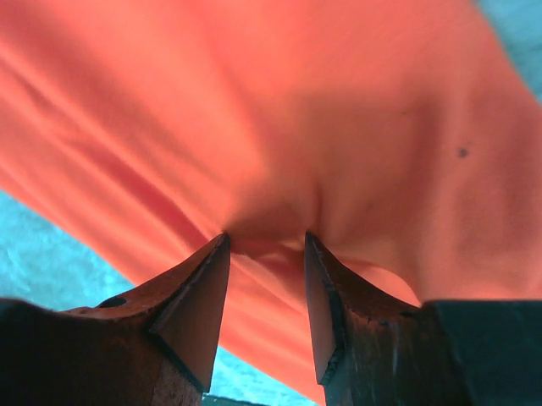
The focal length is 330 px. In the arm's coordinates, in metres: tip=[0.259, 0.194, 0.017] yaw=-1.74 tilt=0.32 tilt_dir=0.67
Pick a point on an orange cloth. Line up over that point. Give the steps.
Orange cloth: pixel (375, 124)
Where the gripper would land: (265, 242)
Error right in the image ≈ 0.038 m
Error up in the image ≈ 0.058 m
Image right, in the arm's axes = (cos(yaw), sin(yaw)) = (cos(-1.74), sin(-1.74)) = (-0.168, -0.986)
Image up, in the arm's axes = (-sin(yaw), cos(yaw)) = (0.986, -0.168)
Move = error right · image right + error up · image up = 0.038 · (-0.168, -0.986) + 0.058 · (0.986, -0.168) = (0.051, -0.047) m
New position = tip + move = (0.259, 0.194) + (0.051, -0.047) = (0.310, 0.147) m
Length of the move = √(0.051² + (-0.047)²) = 0.069 m
Already lined up (within 0.02 m)? 0.069 ≥ 0.02, so no
